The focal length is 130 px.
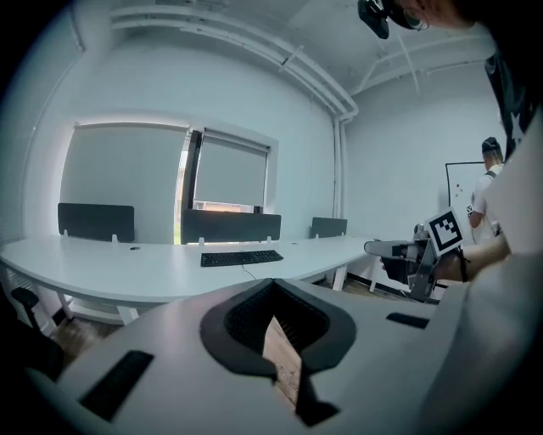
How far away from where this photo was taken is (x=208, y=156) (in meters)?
1.044

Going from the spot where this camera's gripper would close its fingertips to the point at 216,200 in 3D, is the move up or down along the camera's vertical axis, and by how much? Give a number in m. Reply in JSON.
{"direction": "up", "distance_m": 0.210}

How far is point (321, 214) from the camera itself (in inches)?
65.56

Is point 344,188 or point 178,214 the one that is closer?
point 178,214

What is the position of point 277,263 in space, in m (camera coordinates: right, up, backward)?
(0.029, -0.251, -0.660)

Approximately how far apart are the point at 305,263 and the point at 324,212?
118.9 cm

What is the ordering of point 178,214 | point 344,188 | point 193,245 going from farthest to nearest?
point 344,188
point 178,214
point 193,245

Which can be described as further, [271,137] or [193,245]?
[271,137]

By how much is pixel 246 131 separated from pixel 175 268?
3.946 ft

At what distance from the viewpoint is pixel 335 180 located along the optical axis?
1789mm

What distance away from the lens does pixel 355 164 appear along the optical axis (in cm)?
176.2

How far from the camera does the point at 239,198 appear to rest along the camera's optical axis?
124.1cm

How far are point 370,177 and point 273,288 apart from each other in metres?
2.191

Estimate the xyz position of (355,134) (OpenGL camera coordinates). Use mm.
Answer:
(1410, 1393, -1715)

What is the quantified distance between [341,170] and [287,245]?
156.6 cm

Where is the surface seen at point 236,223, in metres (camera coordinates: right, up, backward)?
(-0.271, -0.053, -0.959)

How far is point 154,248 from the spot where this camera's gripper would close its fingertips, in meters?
0.891

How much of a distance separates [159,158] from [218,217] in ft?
2.303

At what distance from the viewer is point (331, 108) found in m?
1.556

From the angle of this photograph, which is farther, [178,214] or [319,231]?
[319,231]

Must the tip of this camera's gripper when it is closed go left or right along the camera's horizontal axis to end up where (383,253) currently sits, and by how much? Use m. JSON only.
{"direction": "right", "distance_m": 0.186}

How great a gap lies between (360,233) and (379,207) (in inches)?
18.56

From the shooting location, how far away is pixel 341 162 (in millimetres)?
1817

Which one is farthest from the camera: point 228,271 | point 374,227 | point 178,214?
point 374,227

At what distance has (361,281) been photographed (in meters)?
1.730

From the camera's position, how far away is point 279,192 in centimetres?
125.1

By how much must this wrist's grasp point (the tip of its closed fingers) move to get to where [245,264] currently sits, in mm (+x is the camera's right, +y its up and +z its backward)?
(-139, -187, -505)
